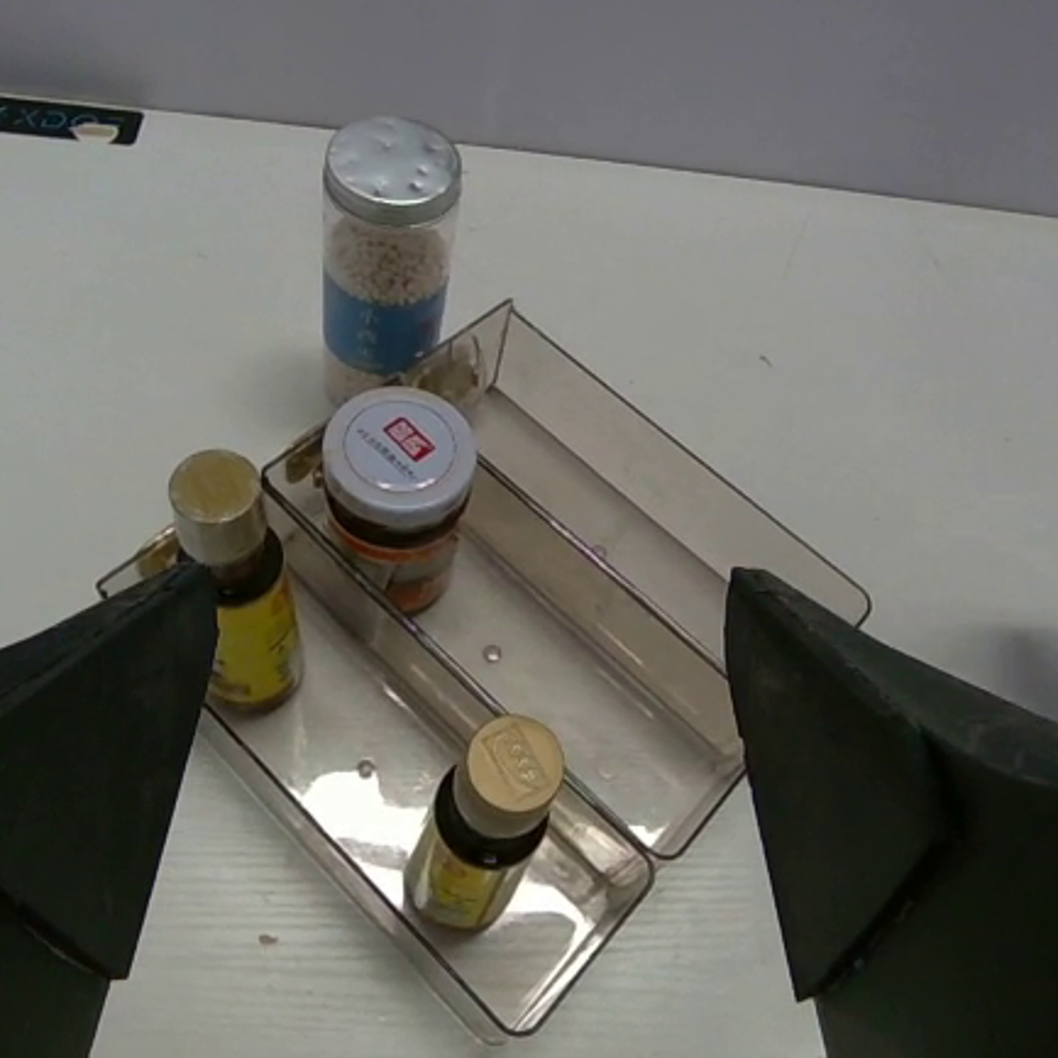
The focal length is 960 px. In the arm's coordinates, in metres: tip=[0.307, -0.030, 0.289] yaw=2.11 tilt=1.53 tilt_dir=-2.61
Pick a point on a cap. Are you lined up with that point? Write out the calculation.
Cap: at (389, 167)
Where the gripper would land if lowered vertically: (365, 947)
Gap right in the picture ≈ -0.022 m (measured in the arm's xy plane; from this camera angle, the point appears right of the landing spot)
Gap up in the picture ≈ 0.266 m
Picture right, in the arm's axes = (cos(yaw), sin(yaw)) = (cos(2.11), sin(2.11)) = (-0.513, 0.858)
Picture up, in the arm's axes = (-sin(yaw), cos(yaw)) = (-0.858, -0.513)
Move = gap right * picture right + gap up * picture up = -0.022 * (-0.513, 0.858) + 0.266 * (-0.858, -0.513) = (-0.217, -0.155) m
New position = tip + move = (0.307, -0.030) + (-0.217, -0.155) = (0.090, -0.185) m
Distance to move = sqrt((-0.217)^2 + (-0.155)^2) = 0.267 m
Lined up (within 0.02 m)? 0.267 >= 0.02, so no
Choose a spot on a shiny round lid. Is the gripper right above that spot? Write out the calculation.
Shiny round lid: at (401, 460)
Where the gripper would land if lowered vertically: (365, 947)
Gap right in the picture ≈ -0.005 m (measured in the arm's xy plane; from this camera angle, the point appears right of the landing spot)
Gap up in the picture ≈ 0.157 m
Picture right, in the arm's axes = (cos(yaw), sin(yaw)) = (cos(2.11), sin(2.11)) = (-0.513, 0.858)
Picture up, in the arm's axes = (-sin(yaw), cos(yaw)) = (-0.858, -0.513)
Move = gap right * picture right + gap up * picture up = -0.005 * (-0.513, 0.858) + 0.157 * (-0.858, -0.513) = (-0.132, -0.085) m
New position = tip + move = (0.307, -0.030) + (-0.132, -0.085) = (0.175, -0.115) m
Distance to move = sqrt((-0.132)^2 + (-0.085)^2) = 0.157 m
Lined up (within 0.02 m)? 0.157 >= 0.02, so no
